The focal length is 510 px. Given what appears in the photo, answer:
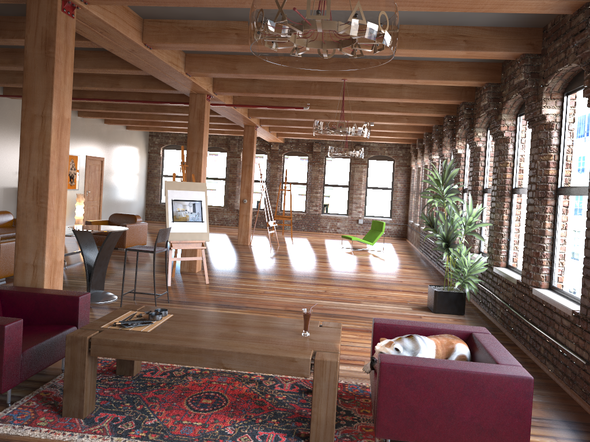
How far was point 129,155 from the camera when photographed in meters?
17.0

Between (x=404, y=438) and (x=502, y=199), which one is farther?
(x=502, y=199)

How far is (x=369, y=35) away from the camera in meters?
2.43

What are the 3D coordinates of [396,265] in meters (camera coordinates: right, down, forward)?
(2.20, 1.49, 11.12)

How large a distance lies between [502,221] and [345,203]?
11.2 meters

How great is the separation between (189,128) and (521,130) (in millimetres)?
5228

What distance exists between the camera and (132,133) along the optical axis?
17.0 m

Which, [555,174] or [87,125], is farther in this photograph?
[87,125]

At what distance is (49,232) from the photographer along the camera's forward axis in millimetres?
4443

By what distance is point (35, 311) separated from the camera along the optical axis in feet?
13.7

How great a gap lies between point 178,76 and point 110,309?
3391 mm

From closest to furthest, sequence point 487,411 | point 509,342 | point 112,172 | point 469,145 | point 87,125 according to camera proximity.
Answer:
point 487,411
point 509,342
point 469,145
point 87,125
point 112,172

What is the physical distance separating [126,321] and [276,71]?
4506mm

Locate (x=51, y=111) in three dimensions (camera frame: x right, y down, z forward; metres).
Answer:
(-2.09, -0.74, 4.38)

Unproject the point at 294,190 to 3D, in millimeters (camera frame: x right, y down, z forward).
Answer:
(-31, -256, 18045)

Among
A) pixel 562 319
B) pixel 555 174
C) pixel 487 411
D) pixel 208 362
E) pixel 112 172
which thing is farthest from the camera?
pixel 112 172

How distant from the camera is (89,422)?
127 inches

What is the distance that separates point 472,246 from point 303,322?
16.7ft

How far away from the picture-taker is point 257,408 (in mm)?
3576

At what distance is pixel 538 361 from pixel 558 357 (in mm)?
452

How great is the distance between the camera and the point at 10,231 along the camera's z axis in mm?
9763

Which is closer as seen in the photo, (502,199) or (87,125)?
(502,199)

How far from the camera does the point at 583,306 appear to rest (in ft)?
13.5
